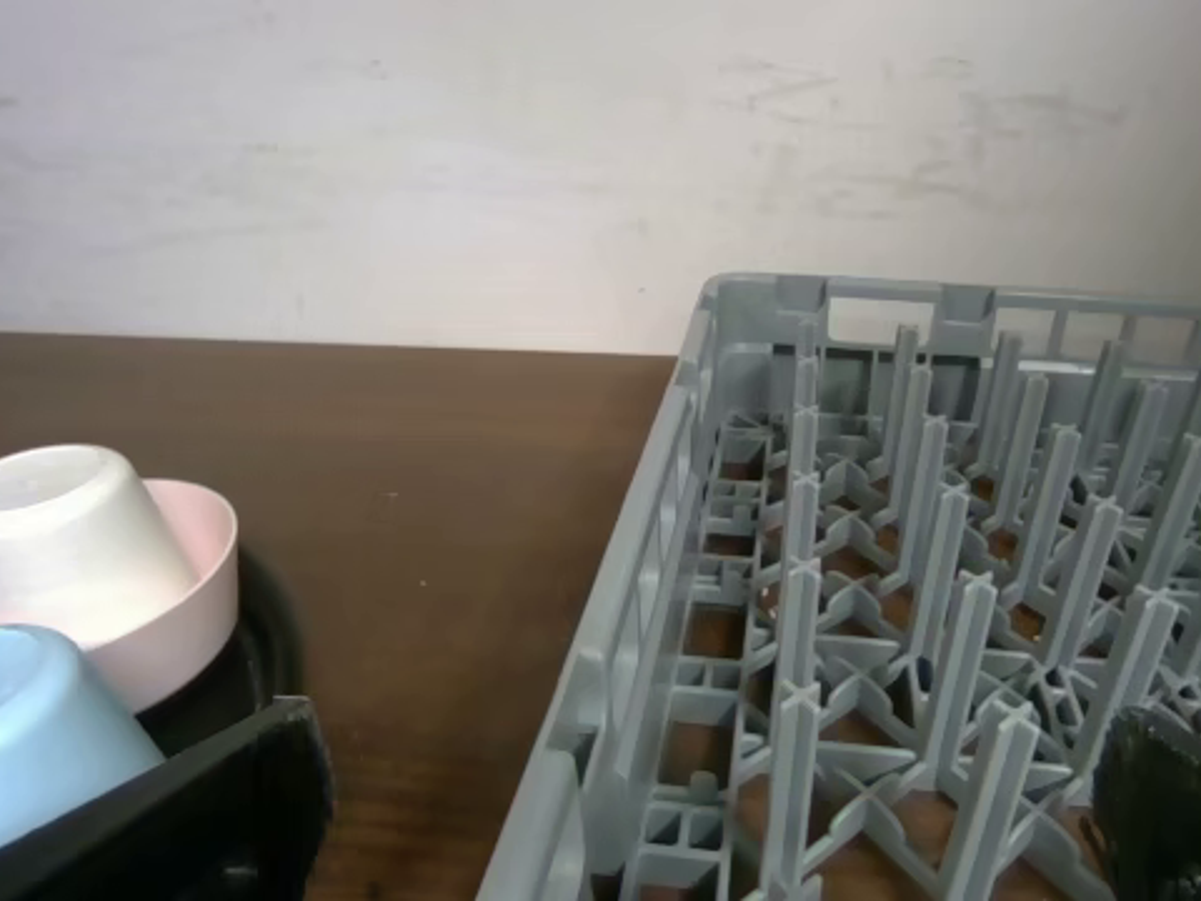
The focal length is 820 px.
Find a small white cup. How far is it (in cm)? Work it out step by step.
Location: (63, 554)
Opposite edges: (12, 457), (103, 639)
Size in pixels = √((103 − 12)² + (639 − 457)²) = 203 px
Real size ≈ 7.5 cm
Depth = focal length × real size ÷ size in pixels = 820 × 7.5 ÷ 203 = 30.3 cm
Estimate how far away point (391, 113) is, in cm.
55.0
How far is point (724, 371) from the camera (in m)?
0.48
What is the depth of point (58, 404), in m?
0.54
